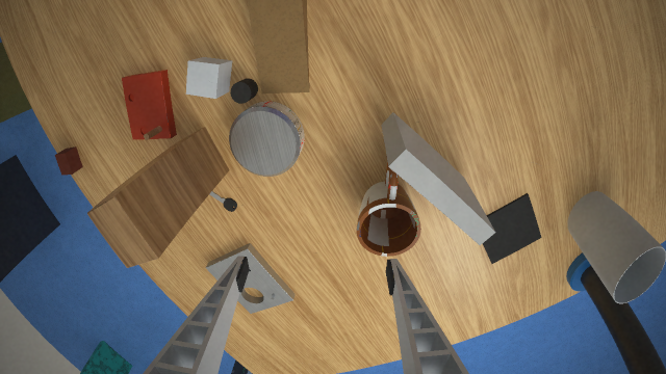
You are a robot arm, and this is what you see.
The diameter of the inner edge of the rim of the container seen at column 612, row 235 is 0.092 m.
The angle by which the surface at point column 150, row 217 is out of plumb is 0 deg.
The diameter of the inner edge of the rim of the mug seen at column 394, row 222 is 0.064 m.
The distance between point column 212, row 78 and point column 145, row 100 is 0.120 m.
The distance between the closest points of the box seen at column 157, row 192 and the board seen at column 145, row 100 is 0.009 m.
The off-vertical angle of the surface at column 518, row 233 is 90 deg.
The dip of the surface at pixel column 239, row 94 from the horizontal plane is 0 deg.
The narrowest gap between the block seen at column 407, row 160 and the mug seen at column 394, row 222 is 0.010 m.
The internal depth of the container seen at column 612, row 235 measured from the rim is 0.145 m.
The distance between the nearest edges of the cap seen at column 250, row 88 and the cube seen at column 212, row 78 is 0.011 m.
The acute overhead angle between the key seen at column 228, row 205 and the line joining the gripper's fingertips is 35 deg.
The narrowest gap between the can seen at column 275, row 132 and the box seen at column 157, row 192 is 0.033 m.
